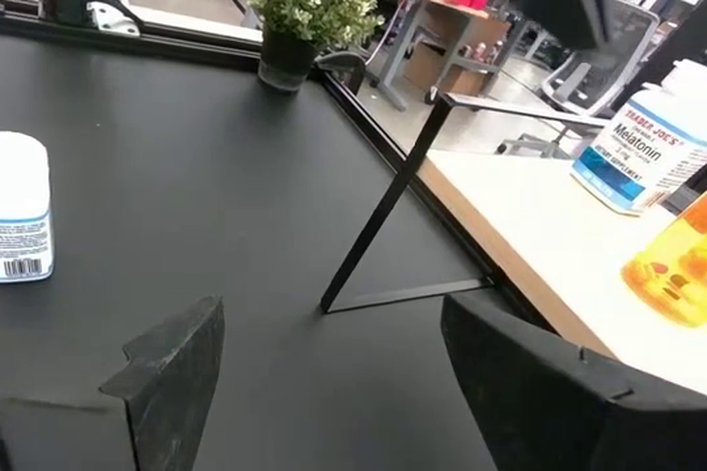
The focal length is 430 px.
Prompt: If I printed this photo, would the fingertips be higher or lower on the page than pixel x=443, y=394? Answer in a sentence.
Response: The fingertips are higher in the photo.

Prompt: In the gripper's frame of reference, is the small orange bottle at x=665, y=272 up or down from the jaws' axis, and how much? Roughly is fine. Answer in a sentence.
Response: The up/down move of the end effector in its own frame that lines it up with the small orange bottle at x=665, y=272 is 0.03 m down.

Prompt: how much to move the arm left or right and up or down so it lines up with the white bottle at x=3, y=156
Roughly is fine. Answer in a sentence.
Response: Correction is 0.17 m to the left and 0.02 m up.

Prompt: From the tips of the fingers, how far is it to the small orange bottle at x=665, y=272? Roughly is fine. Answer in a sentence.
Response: The small orange bottle at x=665, y=272 is 0.18 m away.

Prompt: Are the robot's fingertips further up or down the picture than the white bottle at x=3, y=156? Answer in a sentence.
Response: The robot's fingertips are further down in the picture.

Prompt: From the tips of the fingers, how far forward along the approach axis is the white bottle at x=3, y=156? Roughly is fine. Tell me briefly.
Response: Still 0.13 m.

